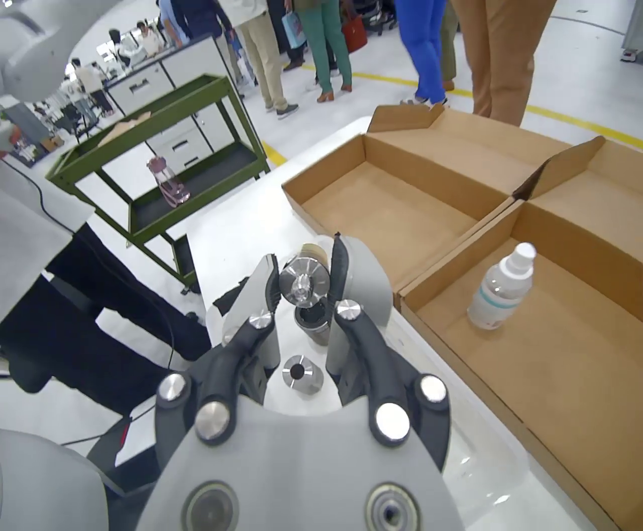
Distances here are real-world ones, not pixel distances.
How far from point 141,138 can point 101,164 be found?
0.527ft

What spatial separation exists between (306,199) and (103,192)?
3.168 metres

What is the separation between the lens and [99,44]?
357.5 centimetres

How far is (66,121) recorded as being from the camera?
3.870 m

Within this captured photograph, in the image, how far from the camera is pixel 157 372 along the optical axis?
2.285 ft

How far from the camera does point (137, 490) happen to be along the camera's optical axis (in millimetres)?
556

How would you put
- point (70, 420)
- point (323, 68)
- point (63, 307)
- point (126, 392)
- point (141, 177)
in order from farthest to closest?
1. point (141, 177)
2. point (323, 68)
3. point (70, 420)
4. point (126, 392)
5. point (63, 307)

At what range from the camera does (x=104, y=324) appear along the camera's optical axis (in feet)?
4.311

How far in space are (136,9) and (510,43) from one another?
567.5 centimetres

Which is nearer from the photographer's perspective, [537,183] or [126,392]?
[537,183]

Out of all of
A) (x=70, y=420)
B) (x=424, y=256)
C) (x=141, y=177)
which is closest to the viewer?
(x=424, y=256)

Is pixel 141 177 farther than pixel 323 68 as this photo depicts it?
Yes

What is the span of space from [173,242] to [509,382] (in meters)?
1.545

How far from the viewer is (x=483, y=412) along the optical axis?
17.0cm

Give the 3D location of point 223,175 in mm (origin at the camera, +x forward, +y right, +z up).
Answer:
(1114, -414, 372)

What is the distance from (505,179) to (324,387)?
39.1cm

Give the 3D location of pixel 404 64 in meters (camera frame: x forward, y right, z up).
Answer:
(2.496, 1.018, 2.094)

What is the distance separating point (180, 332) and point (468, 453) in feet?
3.052

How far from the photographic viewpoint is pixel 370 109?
6.728 feet

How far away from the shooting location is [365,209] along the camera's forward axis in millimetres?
458

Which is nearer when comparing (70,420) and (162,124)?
(162,124)

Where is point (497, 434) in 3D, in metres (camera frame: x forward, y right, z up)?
(0.162, 0.138, -0.133)

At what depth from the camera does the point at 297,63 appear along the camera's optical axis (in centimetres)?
358.5
